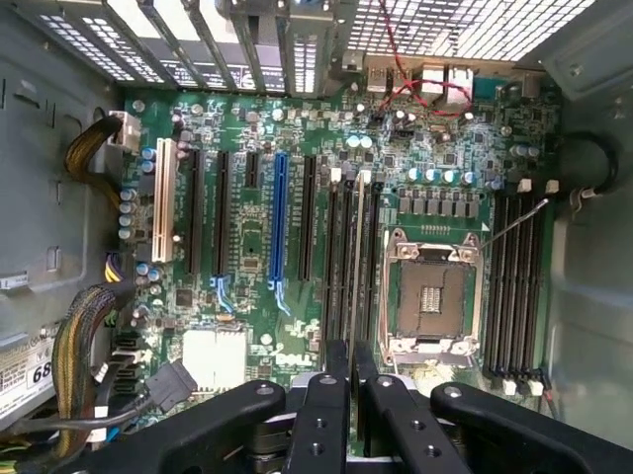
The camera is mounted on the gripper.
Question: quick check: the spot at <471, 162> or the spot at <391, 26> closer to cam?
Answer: spot at <391, 26>

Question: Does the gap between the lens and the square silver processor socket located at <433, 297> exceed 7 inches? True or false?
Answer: true

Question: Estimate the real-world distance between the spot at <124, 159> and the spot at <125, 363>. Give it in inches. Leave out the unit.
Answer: 5.6

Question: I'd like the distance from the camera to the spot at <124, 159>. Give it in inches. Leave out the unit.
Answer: 10.8

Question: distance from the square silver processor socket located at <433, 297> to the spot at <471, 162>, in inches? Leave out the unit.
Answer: 4.1

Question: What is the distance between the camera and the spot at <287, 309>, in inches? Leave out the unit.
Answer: 11.2

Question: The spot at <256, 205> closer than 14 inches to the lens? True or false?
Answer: true

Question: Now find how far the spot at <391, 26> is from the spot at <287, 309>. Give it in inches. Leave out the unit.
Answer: 7.6

